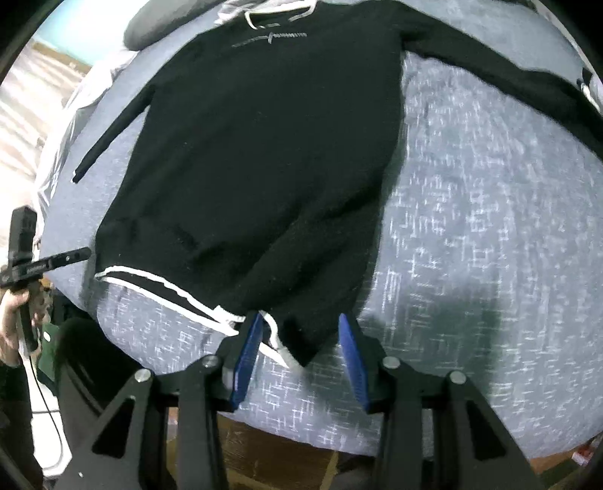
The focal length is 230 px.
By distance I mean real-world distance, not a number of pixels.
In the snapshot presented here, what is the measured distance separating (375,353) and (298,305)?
88 millimetres

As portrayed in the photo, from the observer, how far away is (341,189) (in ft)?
0.58

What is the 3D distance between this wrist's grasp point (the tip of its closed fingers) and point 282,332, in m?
0.04

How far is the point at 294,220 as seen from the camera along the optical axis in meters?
0.19

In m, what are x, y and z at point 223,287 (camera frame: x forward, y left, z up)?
(0.193, 0.066, -0.026)

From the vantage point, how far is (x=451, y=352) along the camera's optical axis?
0.13 metres

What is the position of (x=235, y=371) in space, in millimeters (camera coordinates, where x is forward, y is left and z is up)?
(72, 22, -40)

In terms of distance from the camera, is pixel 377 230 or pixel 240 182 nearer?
pixel 377 230

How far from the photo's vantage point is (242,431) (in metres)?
0.61

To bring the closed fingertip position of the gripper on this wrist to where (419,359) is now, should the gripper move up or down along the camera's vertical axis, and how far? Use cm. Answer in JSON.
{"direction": "down", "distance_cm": 3.5}

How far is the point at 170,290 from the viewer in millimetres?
214

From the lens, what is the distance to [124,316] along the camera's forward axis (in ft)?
0.79

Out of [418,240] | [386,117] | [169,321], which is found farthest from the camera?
[169,321]

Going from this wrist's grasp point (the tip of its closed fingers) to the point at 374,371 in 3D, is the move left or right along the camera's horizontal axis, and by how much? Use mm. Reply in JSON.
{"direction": "right", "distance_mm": 26}

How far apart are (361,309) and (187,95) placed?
414 mm

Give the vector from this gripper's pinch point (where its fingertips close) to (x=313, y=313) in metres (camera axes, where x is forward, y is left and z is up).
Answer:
(0.031, -0.009, -0.002)

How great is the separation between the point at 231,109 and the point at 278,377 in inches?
12.13

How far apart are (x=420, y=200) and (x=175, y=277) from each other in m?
0.24

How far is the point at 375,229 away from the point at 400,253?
0.086 ft

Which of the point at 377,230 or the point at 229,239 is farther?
the point at 229,239

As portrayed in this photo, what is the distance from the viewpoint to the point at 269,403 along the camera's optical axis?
0.538 feet

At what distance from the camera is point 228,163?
0.23 meters

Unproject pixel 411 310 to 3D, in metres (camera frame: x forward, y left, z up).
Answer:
(0.148, -0.079, -0.037)

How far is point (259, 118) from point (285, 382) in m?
0.27

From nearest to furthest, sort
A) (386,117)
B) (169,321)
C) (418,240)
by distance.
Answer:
(418,240) < (386,117) < (169,321)

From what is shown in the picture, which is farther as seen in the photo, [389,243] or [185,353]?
[185,353]

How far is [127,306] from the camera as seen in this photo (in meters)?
0.24
